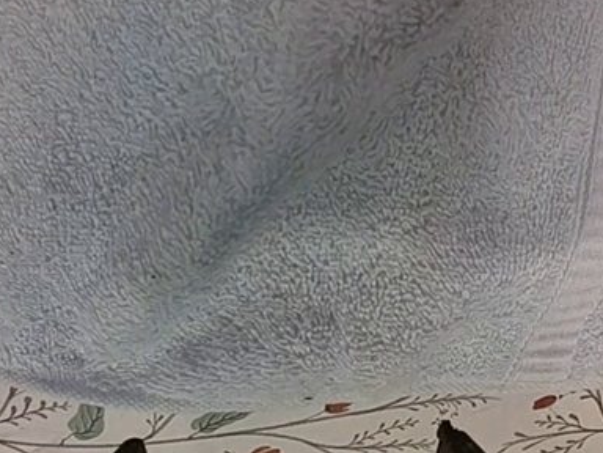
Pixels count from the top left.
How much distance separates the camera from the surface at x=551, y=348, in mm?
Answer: Roughly 153 mm from the viewpoint.
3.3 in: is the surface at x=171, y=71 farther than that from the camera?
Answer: Yes
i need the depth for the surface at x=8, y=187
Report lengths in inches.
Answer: Maybe 4.8 in.
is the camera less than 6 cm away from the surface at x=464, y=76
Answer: No
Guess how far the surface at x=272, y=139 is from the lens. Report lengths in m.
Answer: Roughly 0.123 m.
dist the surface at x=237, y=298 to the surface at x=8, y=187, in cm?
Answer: Roughly 6.7 cm.
